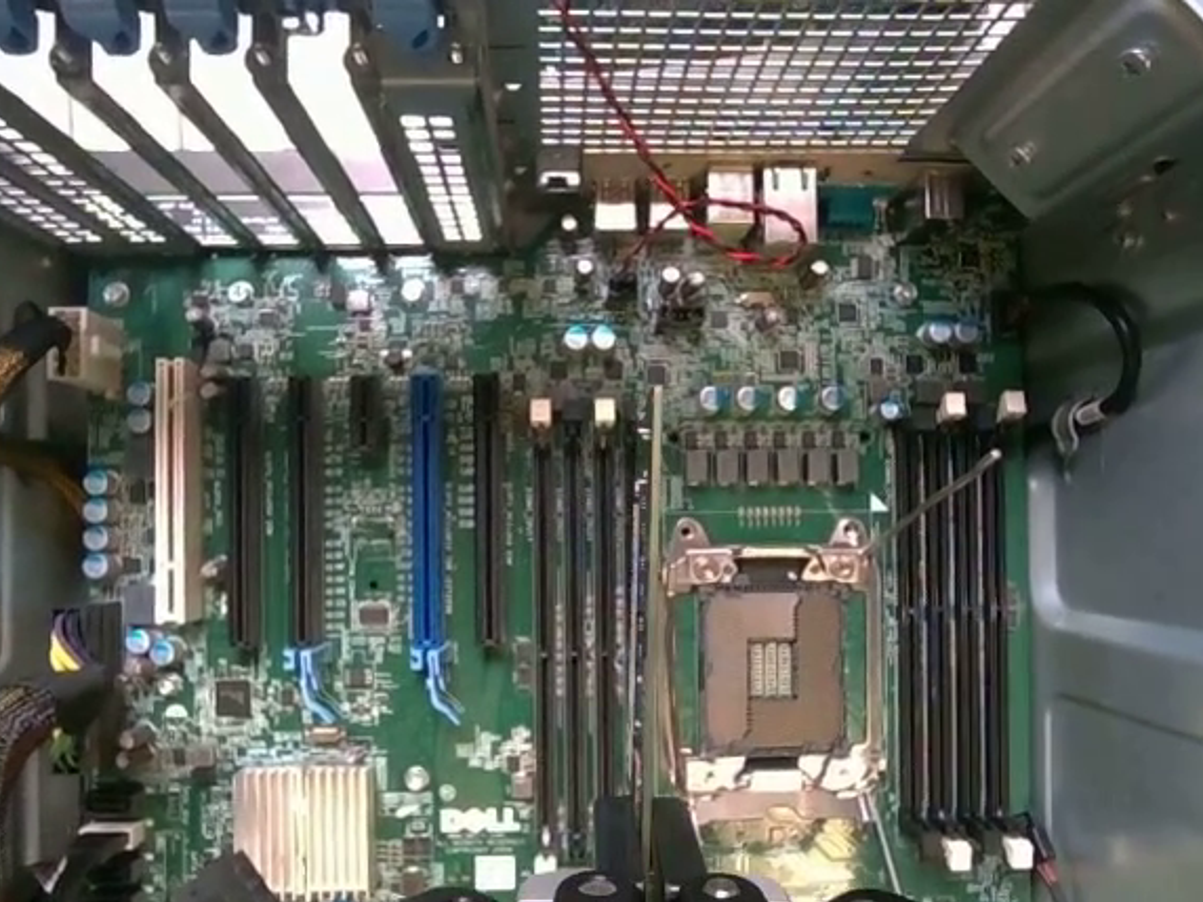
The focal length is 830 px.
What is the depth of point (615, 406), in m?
0.266
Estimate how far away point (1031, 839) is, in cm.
27.2
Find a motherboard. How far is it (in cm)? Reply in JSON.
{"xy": [436, 520], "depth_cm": 27.3}
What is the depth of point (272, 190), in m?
0.230
